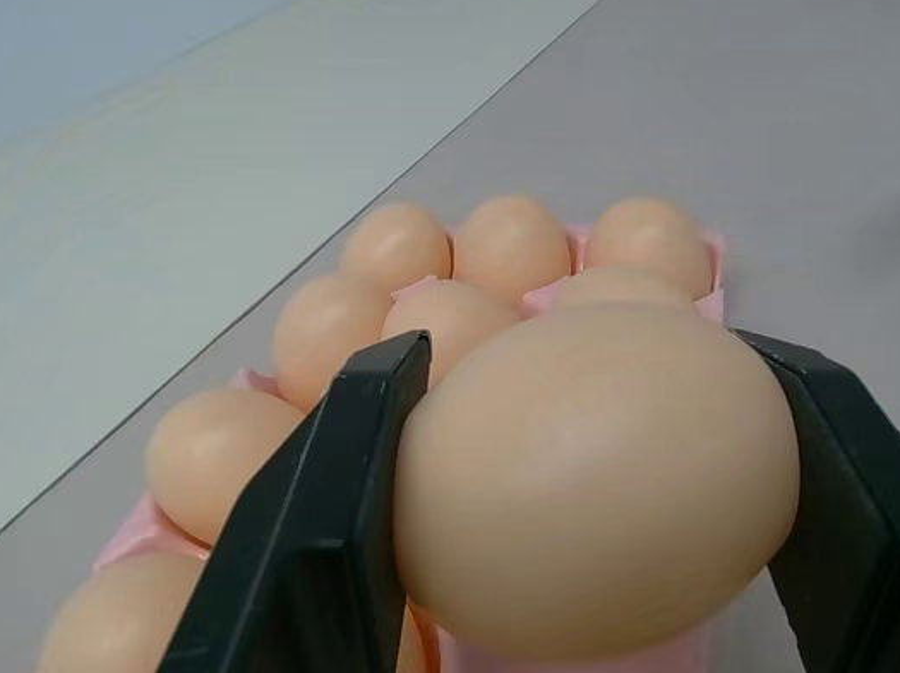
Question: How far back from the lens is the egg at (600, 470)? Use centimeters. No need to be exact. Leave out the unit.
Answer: 7

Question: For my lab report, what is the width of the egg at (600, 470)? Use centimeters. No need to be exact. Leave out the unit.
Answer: 4

